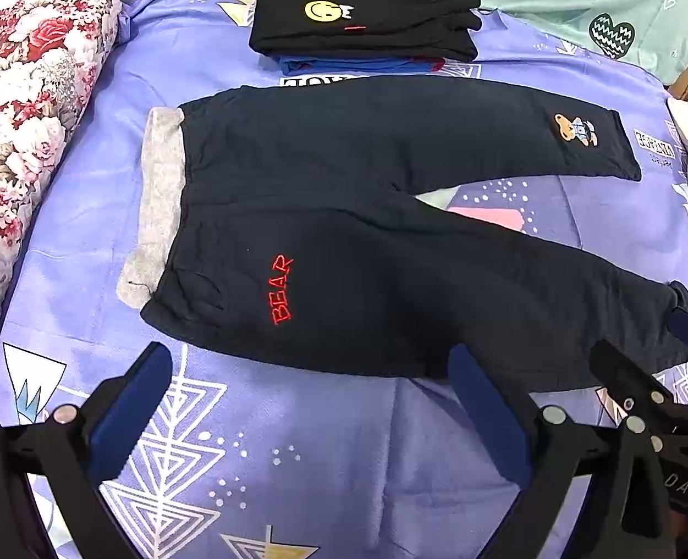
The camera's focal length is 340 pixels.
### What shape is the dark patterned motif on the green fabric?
A heart

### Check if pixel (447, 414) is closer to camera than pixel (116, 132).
yep

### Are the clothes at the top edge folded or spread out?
They are folded and stacked in a pile.

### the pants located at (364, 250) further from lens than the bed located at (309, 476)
yep

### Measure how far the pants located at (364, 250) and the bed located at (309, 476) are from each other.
7.6 inches

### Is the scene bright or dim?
Bright and evenly lit

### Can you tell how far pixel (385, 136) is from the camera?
12.1 inches

